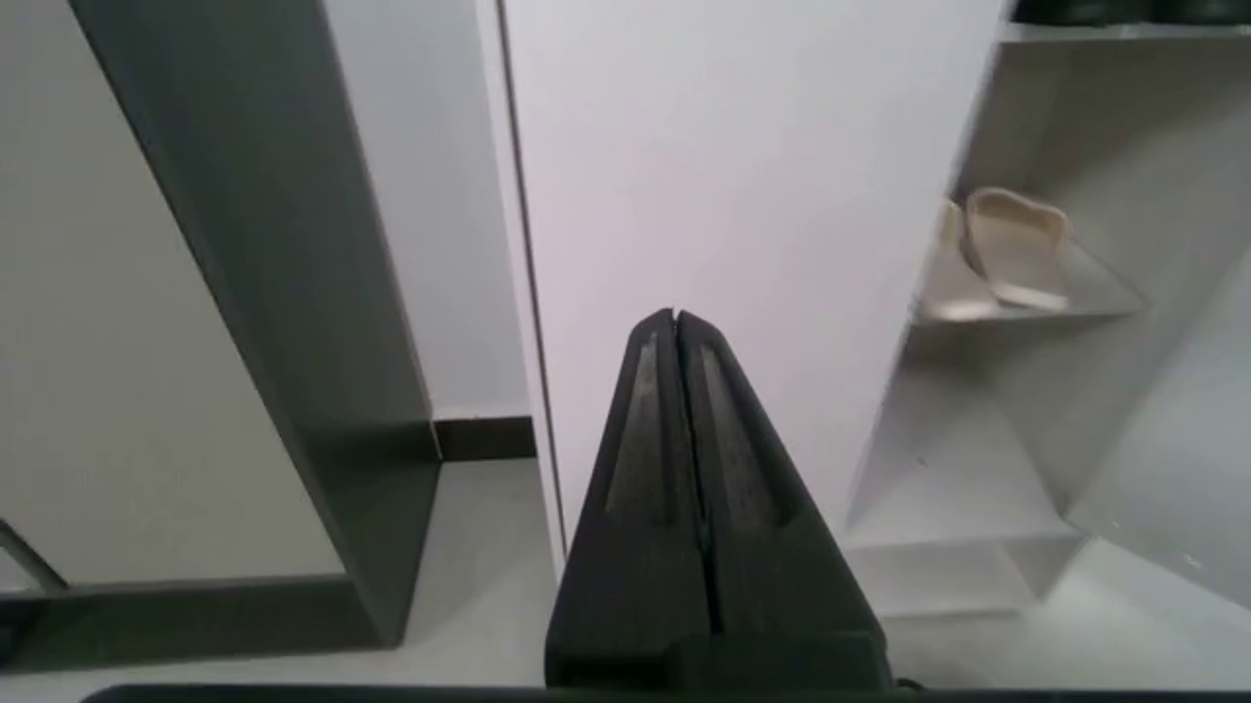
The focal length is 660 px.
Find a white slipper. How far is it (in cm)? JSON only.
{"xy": [1019, 227], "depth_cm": 57.2}
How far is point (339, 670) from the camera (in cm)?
65.4
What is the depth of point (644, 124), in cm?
33.7
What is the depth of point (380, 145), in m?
0.607
